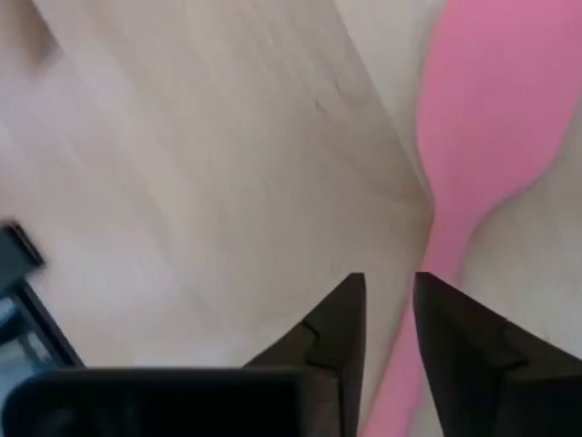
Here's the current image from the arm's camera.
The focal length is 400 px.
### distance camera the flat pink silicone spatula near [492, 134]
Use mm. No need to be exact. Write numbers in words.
One hundred eight millimetres

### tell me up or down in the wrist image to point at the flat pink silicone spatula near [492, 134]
Up

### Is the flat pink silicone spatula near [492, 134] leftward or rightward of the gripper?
Right

